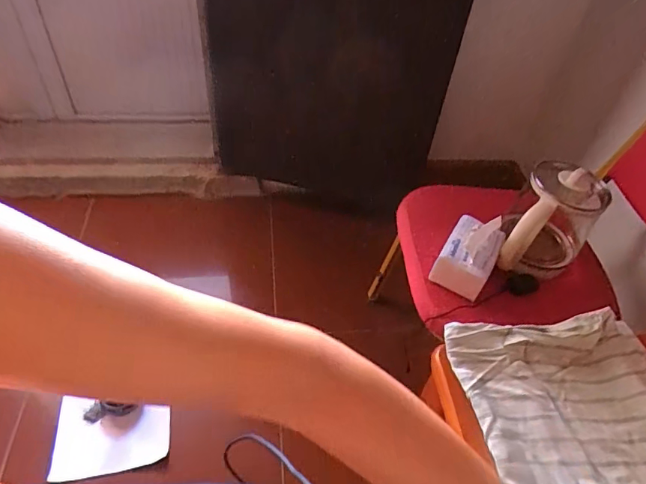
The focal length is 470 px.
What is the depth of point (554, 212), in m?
0.772
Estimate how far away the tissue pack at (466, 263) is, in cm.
86.5
